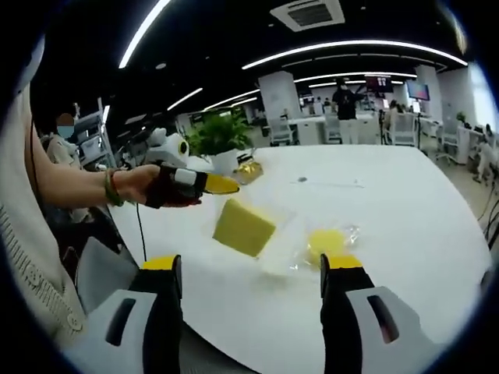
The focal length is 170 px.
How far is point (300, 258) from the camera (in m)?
0.304
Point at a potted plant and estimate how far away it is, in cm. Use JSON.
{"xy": [217, 139], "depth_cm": 81.2}
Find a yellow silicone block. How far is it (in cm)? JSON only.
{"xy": [242, 229], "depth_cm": 24.2}
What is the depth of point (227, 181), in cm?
25.4
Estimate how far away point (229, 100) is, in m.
5.073
